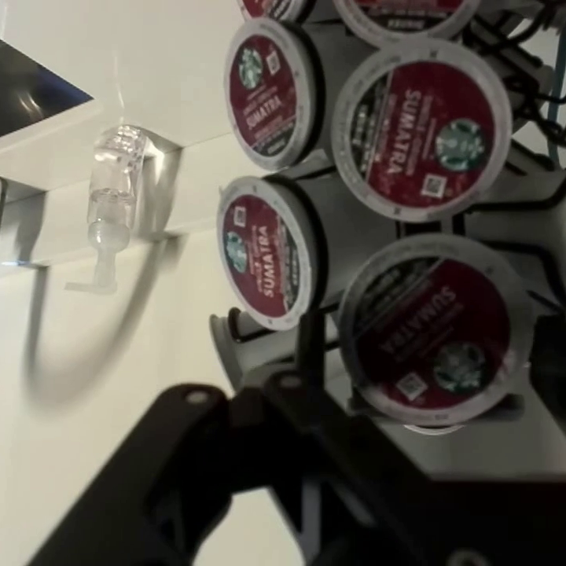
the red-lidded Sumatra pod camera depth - 14.6 cm
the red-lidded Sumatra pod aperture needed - 4.9 cm
